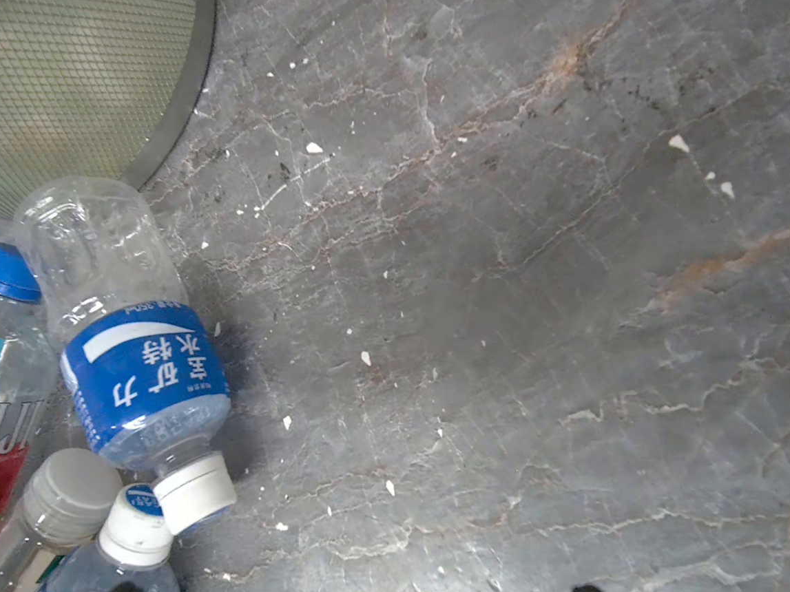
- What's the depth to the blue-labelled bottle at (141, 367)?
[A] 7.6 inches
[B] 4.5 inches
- A
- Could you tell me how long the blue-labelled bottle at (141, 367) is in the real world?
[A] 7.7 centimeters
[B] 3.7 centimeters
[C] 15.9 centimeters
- C
